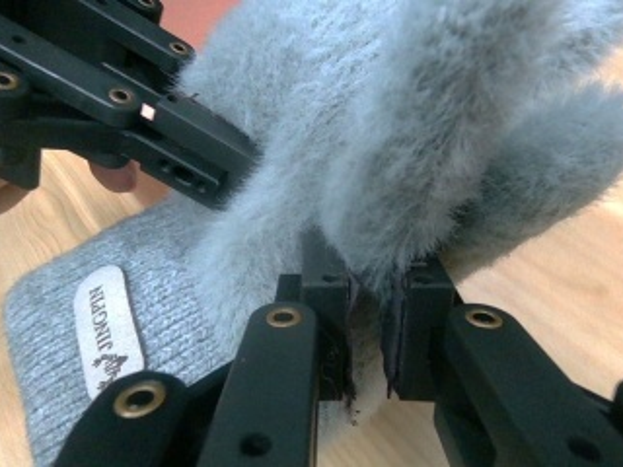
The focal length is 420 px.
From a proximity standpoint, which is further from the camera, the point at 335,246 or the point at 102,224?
the point at 102,224

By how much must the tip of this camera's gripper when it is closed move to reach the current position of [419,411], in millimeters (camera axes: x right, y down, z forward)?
(43, 81, 94)

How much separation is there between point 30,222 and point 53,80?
270mm

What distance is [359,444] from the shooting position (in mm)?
200

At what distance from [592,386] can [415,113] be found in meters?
0.200

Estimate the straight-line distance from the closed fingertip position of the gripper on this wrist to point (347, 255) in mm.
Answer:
25

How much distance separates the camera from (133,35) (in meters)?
0.124

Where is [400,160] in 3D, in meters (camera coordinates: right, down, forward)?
(0.016, -0.013, 0.077)

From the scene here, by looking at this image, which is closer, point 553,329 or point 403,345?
point 403,345

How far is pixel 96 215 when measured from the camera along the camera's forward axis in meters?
0.310

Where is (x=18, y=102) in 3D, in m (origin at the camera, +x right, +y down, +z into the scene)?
(-0.057, -0.026, 0.083)

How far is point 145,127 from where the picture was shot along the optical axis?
107 millimetres

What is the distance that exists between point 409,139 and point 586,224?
238 millimetres

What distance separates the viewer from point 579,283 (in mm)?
236

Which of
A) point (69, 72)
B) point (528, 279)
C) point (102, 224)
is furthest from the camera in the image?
point (102, 224)

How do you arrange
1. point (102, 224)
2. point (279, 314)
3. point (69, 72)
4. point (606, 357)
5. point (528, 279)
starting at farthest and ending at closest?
1. point (102, 224)
2. point (528, 279)
3. point (606, 357)
4. point (69, 72)
5. point (279, 314)

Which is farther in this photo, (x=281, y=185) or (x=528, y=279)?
(x=528, y=279)

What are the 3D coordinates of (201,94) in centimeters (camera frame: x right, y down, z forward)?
(-3.1, -4.0, 12.0)

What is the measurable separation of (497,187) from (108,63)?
4.73 inches

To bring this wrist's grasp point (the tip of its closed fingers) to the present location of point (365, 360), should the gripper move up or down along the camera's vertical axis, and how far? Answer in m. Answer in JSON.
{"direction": "down", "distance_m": 0.022}

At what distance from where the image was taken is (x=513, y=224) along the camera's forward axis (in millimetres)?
87

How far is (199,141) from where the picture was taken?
106mm

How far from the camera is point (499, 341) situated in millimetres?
63

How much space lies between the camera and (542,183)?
7.9 centimetres

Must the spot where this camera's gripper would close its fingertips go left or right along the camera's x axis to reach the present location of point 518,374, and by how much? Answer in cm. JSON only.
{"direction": "right", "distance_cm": 1.7}

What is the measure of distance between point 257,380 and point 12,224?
335 millimetres

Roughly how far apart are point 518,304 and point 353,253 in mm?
184
